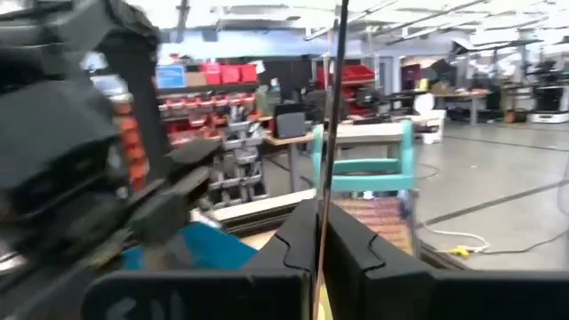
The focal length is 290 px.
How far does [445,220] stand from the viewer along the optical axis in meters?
2.282

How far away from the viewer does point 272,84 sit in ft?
14.046

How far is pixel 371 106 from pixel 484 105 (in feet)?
7.386

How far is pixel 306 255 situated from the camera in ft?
0.210

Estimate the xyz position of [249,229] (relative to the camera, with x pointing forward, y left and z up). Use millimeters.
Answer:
(621, 78, -145)

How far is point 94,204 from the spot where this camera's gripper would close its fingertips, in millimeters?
119

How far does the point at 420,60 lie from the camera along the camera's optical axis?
4655 mm

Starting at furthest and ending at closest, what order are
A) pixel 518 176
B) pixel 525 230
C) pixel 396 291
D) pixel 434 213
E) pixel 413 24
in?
1. pixel 413 24
2. pixel 518 176
3. pixel 434 213
4. pixel 525 230
5. pixel 396 291

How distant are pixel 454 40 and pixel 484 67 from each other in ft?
2.073

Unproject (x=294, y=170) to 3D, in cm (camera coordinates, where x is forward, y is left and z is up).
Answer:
(275.7, -8.6, -7.5)

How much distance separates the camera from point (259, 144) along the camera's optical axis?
227.6 cm

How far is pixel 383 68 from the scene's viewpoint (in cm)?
466.2

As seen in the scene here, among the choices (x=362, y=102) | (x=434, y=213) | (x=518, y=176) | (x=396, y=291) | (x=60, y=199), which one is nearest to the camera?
(x=396, y=291)

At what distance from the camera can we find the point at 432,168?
346.9 centimetres

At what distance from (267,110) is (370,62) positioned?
10.011 ft

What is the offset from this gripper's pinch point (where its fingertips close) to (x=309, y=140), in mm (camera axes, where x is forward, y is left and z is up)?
(2294, -191, 197)

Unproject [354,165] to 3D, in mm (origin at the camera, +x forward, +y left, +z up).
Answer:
(351, -84, -4)

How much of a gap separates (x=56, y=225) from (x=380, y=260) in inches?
5.99

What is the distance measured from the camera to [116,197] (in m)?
0.160

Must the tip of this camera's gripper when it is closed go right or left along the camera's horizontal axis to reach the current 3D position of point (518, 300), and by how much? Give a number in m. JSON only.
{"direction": "right", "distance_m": 0.018}

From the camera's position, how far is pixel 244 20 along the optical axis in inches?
166.11

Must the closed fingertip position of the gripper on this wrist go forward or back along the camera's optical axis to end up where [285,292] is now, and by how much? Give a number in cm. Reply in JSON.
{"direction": "back", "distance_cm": 7.4}

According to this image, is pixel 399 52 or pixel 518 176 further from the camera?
pixel 399 52

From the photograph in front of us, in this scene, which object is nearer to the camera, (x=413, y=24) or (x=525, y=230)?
(x=525, y=230)

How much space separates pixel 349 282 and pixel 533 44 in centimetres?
593.4

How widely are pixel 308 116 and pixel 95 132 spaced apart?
2653mm

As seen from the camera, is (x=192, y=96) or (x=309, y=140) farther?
(x=309, y=140)
